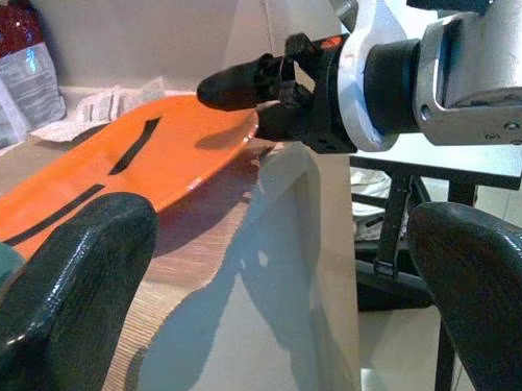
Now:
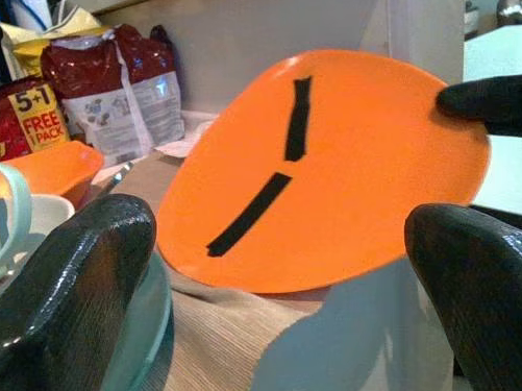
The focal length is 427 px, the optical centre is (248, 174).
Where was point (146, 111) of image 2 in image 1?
[15, 90]
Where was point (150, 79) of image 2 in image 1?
[15, 53]
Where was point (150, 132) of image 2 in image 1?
[24, 114]
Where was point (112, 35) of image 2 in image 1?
out of view
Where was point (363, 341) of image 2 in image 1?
[273, 306]
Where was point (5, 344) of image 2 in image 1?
on the gripper
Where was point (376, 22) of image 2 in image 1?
out of view
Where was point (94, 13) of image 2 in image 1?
out of view
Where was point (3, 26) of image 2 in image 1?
out of view
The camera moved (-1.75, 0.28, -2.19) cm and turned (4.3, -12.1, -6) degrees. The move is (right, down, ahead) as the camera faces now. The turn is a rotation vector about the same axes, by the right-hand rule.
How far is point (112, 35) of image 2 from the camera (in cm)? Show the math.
In image 1: out of view, so can't triangulate
Depth ≈ 55.7 cm
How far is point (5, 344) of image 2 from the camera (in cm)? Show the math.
In image 1: it moves with the camera, so can't triangulate
Depth ≈ 5.5 cm
